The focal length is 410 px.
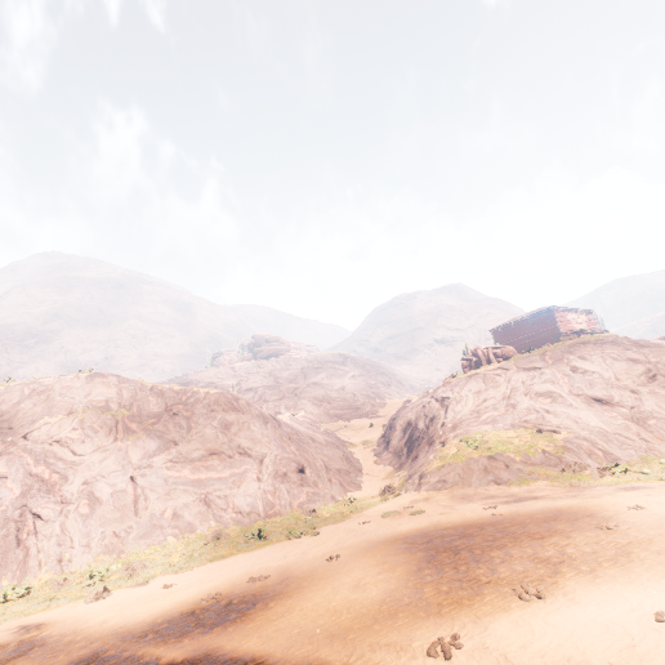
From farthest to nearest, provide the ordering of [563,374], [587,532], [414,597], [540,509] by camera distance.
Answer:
[563,374] → [540,509] → [587,532] → [414,597]

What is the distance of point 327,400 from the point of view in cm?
6046

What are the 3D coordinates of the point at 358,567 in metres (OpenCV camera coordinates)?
(0.79, 7.16, 12.35)

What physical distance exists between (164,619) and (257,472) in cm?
1536

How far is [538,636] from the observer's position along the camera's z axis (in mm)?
6811

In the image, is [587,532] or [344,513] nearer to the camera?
[587,532]

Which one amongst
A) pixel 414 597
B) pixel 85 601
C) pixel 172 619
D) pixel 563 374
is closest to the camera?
pixel 414 597

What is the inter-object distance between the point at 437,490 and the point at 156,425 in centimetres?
1873

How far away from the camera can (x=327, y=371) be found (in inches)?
2609

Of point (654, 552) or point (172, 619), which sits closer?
point (654, 552)

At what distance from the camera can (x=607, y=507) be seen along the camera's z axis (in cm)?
1426

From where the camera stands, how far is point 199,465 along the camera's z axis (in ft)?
83.4

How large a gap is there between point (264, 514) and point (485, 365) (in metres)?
23.8

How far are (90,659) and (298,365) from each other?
57.9 metres

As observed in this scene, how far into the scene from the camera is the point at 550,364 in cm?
3064

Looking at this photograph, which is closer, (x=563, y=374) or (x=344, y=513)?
(x=344, y=513)

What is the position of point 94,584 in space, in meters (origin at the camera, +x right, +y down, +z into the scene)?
(-9.45, 10.07, 16.03)

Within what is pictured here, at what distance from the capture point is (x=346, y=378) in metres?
65.7

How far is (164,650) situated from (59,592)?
10919 millimetres

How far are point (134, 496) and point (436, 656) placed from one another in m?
20.4

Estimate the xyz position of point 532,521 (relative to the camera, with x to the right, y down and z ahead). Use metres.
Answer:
(6.83, 6.51, 14.11)

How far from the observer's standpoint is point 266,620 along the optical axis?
9553 millimetres

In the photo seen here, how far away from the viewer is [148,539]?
20385 millimetres
